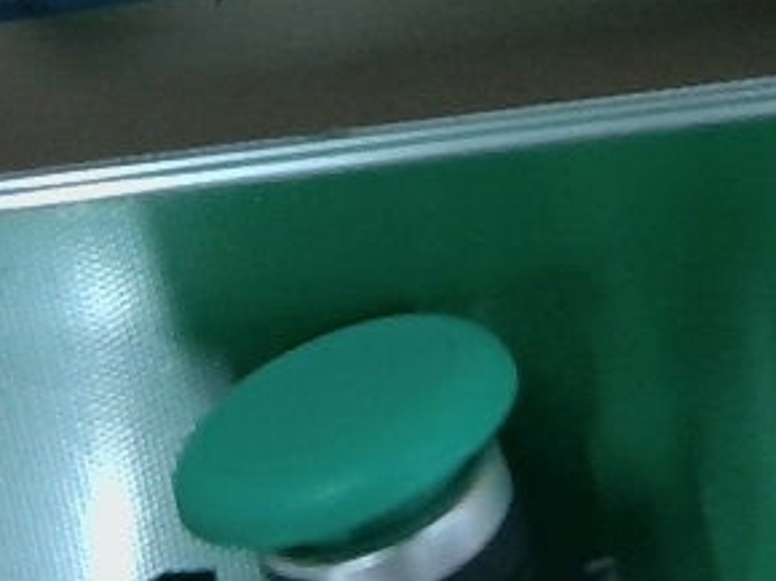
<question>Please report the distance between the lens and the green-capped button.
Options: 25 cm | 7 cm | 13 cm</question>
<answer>13 cm</answer>
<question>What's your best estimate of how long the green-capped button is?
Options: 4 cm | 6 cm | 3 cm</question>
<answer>4 cm</answer>
